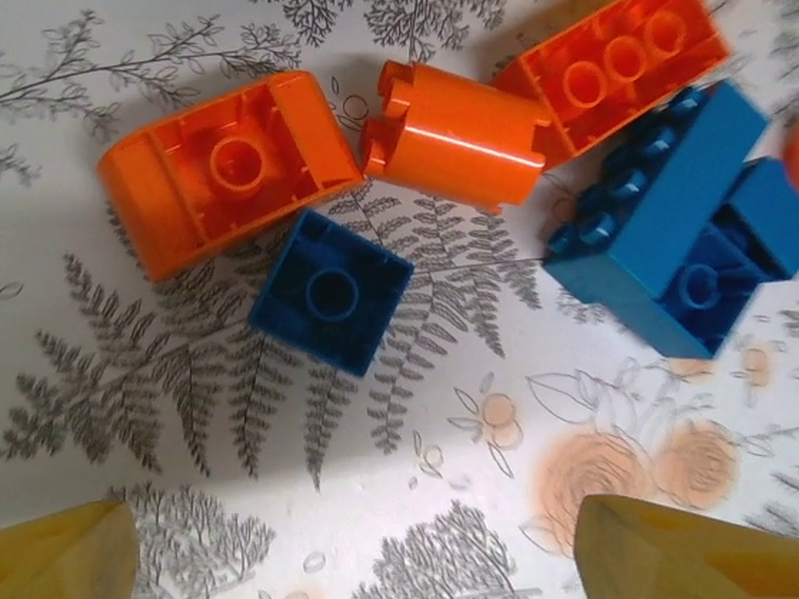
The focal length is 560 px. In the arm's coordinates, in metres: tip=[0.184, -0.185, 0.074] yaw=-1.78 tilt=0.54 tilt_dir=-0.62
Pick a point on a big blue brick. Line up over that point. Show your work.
Big blue brick: at (663, 190)
Going straight down, the gripper lands at: (301, 452)
Offset right in the image ≈ 0.094 m
Offset up in the image ≈ 0.070 m
Image right, in the arm's axes = (cos(yaw), sin(yaw)) = (cos(-1.78), sin(-1.78)) = (-0.208, -0.978)
Image up, in the arm's axes = (-sin(yaw), cos(yaw)) = (0.978, -0.208)
Move = offset right × image right + offset up × image up = 0.094 × (-0.208, -0.978) + 0.070 × (0.978, -0.208) = (0.049, -0.106) m
New position = tip + move = (0.184, -0.185) + (0.049, -0.106) = (0.233, -0.291) m
Length of the move = √(0.049² + (-0.106)²) = 0.117 m
Lined up to begin with (within 0.02 m)? 0.117 ≥ 0.02, so no
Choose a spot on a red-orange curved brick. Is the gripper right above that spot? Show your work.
Red-orange curved brick: at (227, 169)
Going straight down, the gripper lands at: (301, 452)
Offset right in the image ≈ -0.020 m
Offset up in the image ≈ 0.074 m
Image right, in the arm's axes = (cos(yaw), sin(yaw)) = (cos(-1.78), sin(-1.78)) = (-0.208, -0.978)
Image up, in the arm's axes = (-sin(yaw), cos(yaw)) = (0.978, -0.208)
Move = offset right × image right + offset up × image up = -0.020 × (-0.208, -0.978) + 0.074 × (0.978, -0.208) = (0.077, 0.004) m
New position = tip + move = (0.184, -0.185) + (0.077, 0.004) = (0.261, -0.181) m
Length of the move = √(0.077² + 0.004²) = 0.077 m
Lined up (within 0.02 m)? 0.077 ≥ 0.02, so no
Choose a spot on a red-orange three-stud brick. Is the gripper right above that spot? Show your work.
Red-orange three-stud brick: at (613, 55)
Going straight down, the gripper lands at: (301, 452)
Offset right in the image ≈ 0.090 m
Offset up in the image ≈ 0.112 m
Image right, in the arm's axes = (cos(yaw), sin(yaw)) = (cos(-1.78), sin(-1.78)) = (-0.208, -0.978)
Image up, in the arm's axes = (-sin(yaw), cos(yaw)) = (0.978, -0.208)
Move = offset right × image right + offset up × image up = 0.090 × (-0.208, -0.978) + 0.112 × (0.978, -0.208) = (0.091, -0.111) m
New position = tip + move = (0.184, -0.185) + (0.091, -0.111) = (0.275, -0.296) m
Length of the move = √(0.091² + (-0.111)²) = 0.144 m
Lined up (within 0.02 m)? 0.144 ≥ 0.02, so no
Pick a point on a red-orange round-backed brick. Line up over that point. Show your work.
Red-orange round-backed brick: at (463, 133)
Going straight down, the gripper lands at: (301, 452)
Offset right in the image ≈ 0.037 m
Offset up in the image ≈ 0.081 m
Image right, in the arm's axes = (cos(yaw), sin(yaw)) = (cos(-1.78), sin(-1.78)) = (-0.208, -0.978)
Image up, in the arm's axes = (-sin(yaw), cos(yaw)) = (0.978, -0.208)
Move = offset right × image right + offset up × image up = 0.037 × (-0.208, -0.978) + 0.081 × (0.978, -0.208) = (0.072, -0.053) m
New position = tip + move = (0.184, -0.185) + (0.072, -0.053) = (0.256, -0.238) m
Length of the move = √(0.072² + (-0.053)²) = 0.089 m
Lined up to begin with (within 0.02 m)? 0.089 ≥ 0.02, so no
